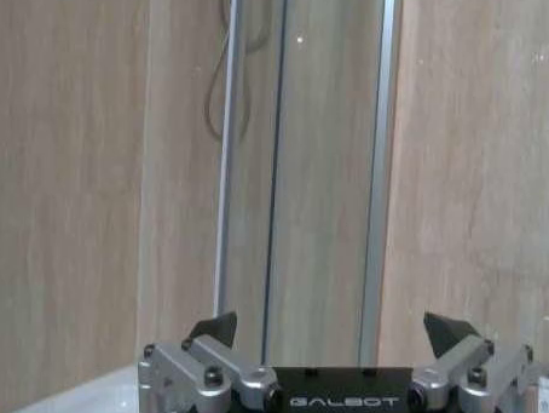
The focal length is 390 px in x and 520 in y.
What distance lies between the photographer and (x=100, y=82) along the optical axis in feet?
4.089

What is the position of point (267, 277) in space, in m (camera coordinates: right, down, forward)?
(-0.008, 0.080, 0.594)

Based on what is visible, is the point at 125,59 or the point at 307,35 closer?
the point at 307,35

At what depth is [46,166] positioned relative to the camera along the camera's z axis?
1155mm

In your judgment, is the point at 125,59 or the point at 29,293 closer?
the point at 29,293

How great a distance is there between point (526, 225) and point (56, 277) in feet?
4.006

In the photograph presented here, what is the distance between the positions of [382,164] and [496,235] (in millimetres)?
257

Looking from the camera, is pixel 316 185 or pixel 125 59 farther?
pixel 125 59

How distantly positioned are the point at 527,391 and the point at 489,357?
0.022 m

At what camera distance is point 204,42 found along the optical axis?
1.197 metres

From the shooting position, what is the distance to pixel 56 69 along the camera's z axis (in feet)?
3.770

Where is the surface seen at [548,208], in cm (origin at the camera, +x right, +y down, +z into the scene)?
(51.1, 0.4, 68.8)

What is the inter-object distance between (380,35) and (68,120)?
35.32 inches

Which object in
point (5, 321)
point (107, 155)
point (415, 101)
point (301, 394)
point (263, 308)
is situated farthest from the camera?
point (107, 155)

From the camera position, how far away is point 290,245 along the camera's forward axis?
102.3 centimetres

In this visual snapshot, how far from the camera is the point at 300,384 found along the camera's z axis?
5.56 inches

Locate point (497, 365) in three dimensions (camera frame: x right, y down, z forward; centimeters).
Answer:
(8.1, 4.3, 13.7)

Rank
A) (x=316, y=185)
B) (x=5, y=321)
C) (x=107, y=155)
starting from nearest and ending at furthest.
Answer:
(x=316, y=185) → (x=5, y=321) → (x=107, y=155)

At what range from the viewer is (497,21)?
734mm

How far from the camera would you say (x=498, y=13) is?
733 mm

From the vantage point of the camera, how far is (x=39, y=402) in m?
1.201

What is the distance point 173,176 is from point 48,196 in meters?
0.338

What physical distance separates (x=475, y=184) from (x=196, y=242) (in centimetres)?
79.5
